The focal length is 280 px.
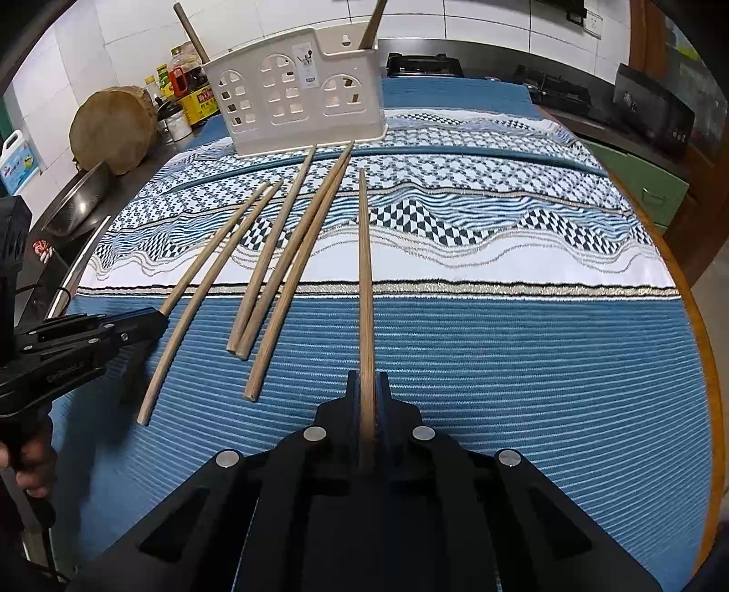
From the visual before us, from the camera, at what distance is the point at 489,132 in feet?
0.86

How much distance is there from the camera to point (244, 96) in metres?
0.22

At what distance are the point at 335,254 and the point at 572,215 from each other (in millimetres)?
202

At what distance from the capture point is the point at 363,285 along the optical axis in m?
0.16

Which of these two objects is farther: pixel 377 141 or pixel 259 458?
pixel 377 141

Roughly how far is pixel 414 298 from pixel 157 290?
0.21 metres

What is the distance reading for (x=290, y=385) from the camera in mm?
138

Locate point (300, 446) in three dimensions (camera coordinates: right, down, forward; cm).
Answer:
(-1.9, 4.0, 7.4)

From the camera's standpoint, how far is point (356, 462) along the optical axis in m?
0.07

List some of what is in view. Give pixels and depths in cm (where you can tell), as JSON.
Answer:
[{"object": "blue patterned cloth", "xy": [500, 355], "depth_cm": 13.1}, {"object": "round wooden block", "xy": [113, 126]}]

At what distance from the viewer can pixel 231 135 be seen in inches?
10.78

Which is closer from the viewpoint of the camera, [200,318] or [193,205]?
[200,318]

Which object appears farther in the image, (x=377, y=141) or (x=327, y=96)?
(x=377, y=141)

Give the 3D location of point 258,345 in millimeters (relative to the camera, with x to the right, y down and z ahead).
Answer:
(-60, 20, 151)

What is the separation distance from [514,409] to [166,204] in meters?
0.40

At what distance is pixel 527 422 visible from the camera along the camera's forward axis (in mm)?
111

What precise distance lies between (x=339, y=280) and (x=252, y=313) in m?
0.06

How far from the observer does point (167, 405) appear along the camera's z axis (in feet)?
0.45
